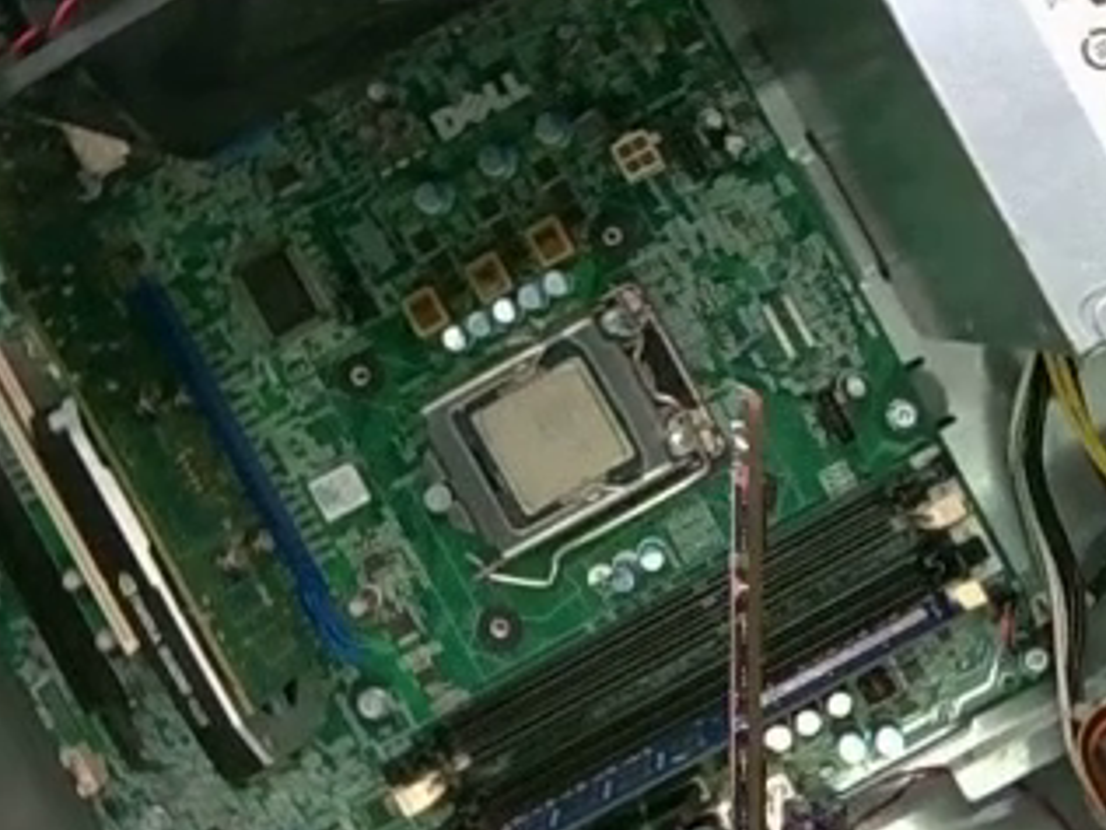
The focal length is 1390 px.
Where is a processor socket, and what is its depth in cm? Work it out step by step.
Location: (589, 422)
Opposite edges: (458, 494), (684, 368)
Apparent size = √((684 − 458)² + (494 − 368)²) = 259 px
Real size ≈ 6.7 cm
Distance = focal length × real size ÷ apparent size = 1390 × 6.7 ÷ 259 = 36.0 cm
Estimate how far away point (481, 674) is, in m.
0.36
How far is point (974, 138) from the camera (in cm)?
21.7
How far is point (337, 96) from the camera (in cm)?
36.0
